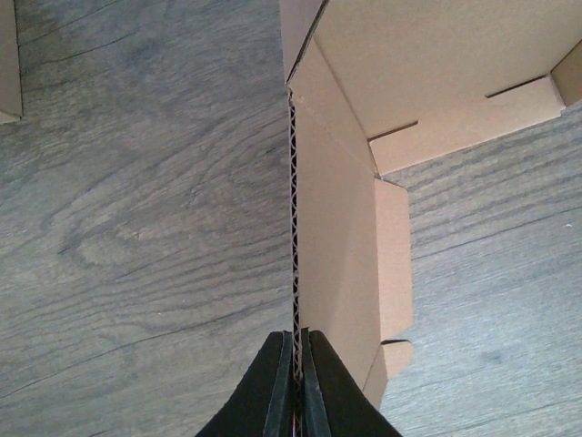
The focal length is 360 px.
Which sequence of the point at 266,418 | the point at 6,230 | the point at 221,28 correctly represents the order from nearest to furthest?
the point at 266,418
the point at 221,28
the point at 6,230

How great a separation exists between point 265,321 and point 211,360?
0.190 feet

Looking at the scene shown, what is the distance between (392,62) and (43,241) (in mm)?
326

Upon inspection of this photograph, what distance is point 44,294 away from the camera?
1.045 ft

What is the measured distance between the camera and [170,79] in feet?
0.994

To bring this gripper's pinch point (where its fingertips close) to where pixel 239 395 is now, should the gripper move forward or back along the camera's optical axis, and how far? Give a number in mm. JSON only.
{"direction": "back", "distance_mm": 34}

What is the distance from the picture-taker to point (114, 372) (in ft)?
1.020

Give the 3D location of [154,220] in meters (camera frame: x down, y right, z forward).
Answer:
(-0.001, -0.121, 0.305)

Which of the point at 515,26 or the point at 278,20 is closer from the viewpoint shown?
the point at 515,26

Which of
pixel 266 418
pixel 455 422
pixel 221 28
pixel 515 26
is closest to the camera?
pixel 266 418

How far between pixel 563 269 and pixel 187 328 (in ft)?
0.988

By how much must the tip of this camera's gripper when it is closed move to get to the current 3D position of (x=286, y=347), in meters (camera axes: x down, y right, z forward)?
(-0.006, -0.002, -0.013)

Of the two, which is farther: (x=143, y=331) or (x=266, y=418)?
(x=143, y=331)

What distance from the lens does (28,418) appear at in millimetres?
321

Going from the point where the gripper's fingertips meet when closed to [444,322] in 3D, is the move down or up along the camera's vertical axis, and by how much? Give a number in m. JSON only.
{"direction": "down", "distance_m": 0.044}

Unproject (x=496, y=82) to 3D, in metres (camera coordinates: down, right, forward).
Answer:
(-0.089, 0.129, 0.225)

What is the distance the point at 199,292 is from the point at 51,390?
6.62 inches

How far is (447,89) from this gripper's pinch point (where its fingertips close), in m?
0.189

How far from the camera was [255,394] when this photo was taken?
0.198 feet

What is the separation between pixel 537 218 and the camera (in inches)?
10.55

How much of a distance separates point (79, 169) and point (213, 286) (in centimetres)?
15.9

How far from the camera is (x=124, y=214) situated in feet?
1.013

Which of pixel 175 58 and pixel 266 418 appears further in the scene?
pixel 175 58

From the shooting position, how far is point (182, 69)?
30.2 centimetres

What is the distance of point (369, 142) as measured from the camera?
26.9cm

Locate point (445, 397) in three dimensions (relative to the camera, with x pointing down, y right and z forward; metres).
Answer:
(0.138, 0.118, 0.277)

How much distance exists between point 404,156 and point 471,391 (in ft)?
0.622
